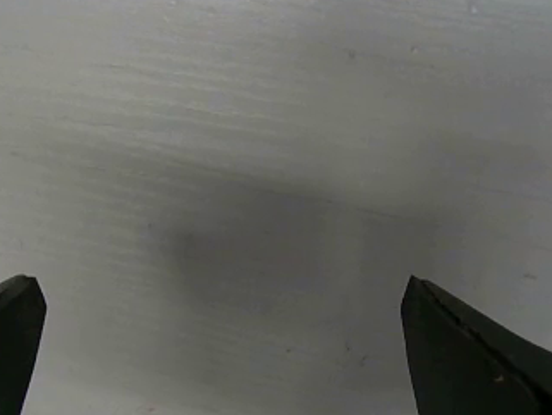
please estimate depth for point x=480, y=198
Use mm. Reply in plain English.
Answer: Approximately 195mm.
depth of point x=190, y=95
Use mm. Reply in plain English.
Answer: Its depth is about 194mm.
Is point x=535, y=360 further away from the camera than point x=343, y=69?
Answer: no
